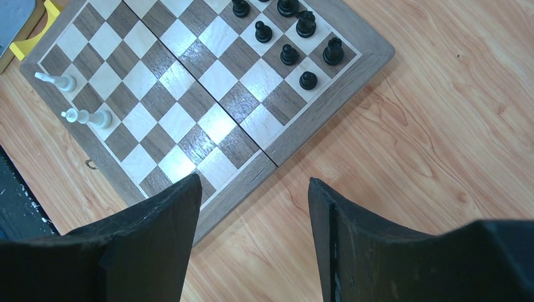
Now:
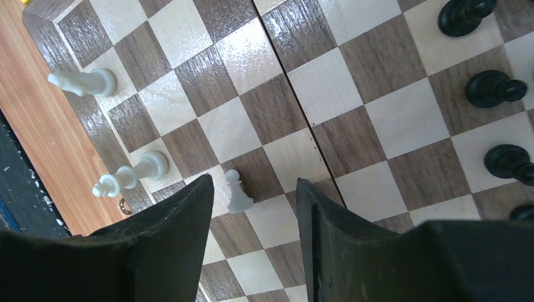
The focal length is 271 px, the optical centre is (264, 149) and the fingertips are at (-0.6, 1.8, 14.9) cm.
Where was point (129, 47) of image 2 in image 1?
[81, 59]
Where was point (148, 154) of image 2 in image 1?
[98, 111]
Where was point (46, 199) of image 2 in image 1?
[33, 204]
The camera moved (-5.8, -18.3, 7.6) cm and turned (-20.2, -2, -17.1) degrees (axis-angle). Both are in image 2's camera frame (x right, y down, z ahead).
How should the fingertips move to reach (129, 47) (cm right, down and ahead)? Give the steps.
Match in image 1: (81, 59)
Lens distortion: small
With the camera's turn undone = (81, 59) rotated by (20.2, 2, 17.1) degrees = (108, -128)
Shift in y = -128 - 47 = -175 px
Pixels from centre = -128 - 149 = -277 px
Depth = (focal length * move down - pixels from centre * move ahead) / shift = (271 * (-18.3) - (-277) * 7.6) / (-175) = (-4959.3 - (-2105.2)) / (-175) = -2854.1 / (-175) = 16.3 cm
Right of the camera = (x - centre x) * depth / focal length = (129 - 264) * 16.3 / 271 = -8.1 cm
Down from the camera = (y - centre y) * depth / focal length = (47 - 149) * 16.3 / 271 = -6.1 cm
From the fingertips = (right, down, depth) - fingertips = (-8.1, -6.1, 16.3) - (-0.6, 1.8, 14.9) = (-7.5, -7.9, 1.4) cm
Would the fingertips close on that exact spot? no
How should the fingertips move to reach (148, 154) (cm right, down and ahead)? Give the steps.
Match in image 1: (98, 111)
Lens distortion: small
With the camera's turn undone = (98, 111) rotated by (20.2, 2, 17.1) degrees = (122, -48)
Shift in y = -48 - 154 = -202 px
Pixels from centre = -48 - 149 = -197 px
Depth = (focal length * move down - pixels from centre * move ahead) / shift = (271 * (-18.3) - (-197) * 7.6) / (-202) = (-4959.3 - (-1497.2)) / (-202) = -3462.1 / (-202) = 17.1 cm
Right of the camera = (x - centre x) * depth / focal length = (148 - 264) * 17.1 / 271 = -7.3 cm
Down from the camera = (y - centre y) * depth / focal length = (154 - 149) * 17.1 / 271 = 0.3 cm
From the fingertips = (right, down, depth) - fingertips = (-7.3, 0.3, 17.1) - (-0.6, 1.8, 14.9) = (-6.7, -1.5, 2.2) cm
Would the fingertips close on that exact spot? no
